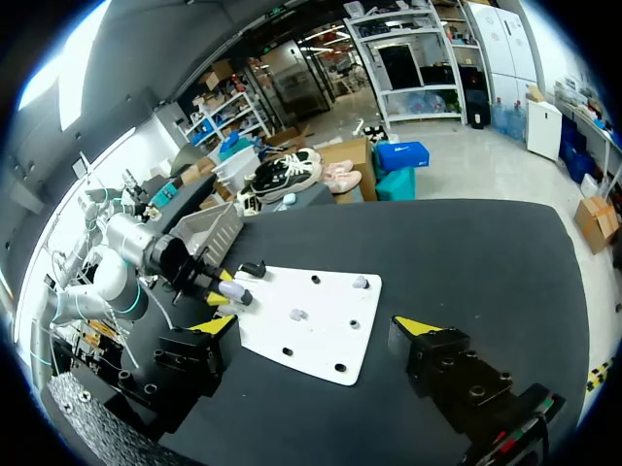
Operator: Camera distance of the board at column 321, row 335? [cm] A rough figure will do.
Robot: The depth is 26 cm.
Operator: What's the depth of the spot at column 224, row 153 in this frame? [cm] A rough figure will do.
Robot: I'd say 236 cm.
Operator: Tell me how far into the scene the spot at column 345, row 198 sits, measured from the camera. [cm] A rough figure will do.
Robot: The depth is 91 cm.
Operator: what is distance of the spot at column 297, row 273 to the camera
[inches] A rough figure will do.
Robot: That's 14 in.
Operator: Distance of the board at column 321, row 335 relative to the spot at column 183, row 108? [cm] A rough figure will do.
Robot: About 617 cm.
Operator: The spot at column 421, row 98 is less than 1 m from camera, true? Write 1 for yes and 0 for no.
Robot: 0
